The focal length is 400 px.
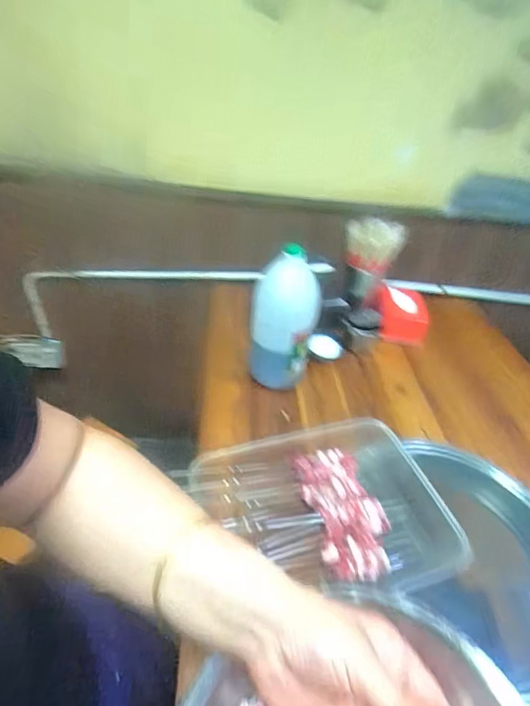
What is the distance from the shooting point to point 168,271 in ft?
3.395

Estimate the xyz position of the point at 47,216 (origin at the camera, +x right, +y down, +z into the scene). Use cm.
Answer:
(-53.8, -33.8, 99.1)

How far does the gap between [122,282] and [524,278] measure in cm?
112.1

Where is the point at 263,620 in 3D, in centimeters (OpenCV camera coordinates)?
(-0.1, 17.2, 25.3)

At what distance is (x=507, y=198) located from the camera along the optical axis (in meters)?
0.947

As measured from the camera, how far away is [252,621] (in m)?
0.254

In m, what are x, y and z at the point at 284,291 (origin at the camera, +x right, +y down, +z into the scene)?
(0.036, -0.114, 0.734)

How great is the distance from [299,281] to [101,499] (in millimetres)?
520

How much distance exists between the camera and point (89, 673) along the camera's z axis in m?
0.327

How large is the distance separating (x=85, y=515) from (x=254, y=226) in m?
0.879

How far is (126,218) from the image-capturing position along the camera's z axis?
3.397 feet

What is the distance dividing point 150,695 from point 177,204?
3.015 ft

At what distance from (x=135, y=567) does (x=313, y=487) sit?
0.361 m

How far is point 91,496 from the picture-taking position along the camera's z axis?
0.950 ft

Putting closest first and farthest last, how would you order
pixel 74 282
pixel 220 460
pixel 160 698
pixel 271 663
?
pixel 271 663 < pixel 160 698 < pixel 220 460 < pixel 74 282

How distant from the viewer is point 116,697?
0.325m

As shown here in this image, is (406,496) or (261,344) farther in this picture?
(261,344)

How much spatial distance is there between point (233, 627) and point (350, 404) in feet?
2.193

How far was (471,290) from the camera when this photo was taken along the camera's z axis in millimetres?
1126

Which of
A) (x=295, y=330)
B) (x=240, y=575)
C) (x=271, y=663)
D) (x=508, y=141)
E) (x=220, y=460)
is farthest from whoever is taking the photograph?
(x=508, y=141)

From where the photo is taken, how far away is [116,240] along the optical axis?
1.085 metres

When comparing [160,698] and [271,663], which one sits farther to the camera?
[160,698]

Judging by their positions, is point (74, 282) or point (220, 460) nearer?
point (220, 460)
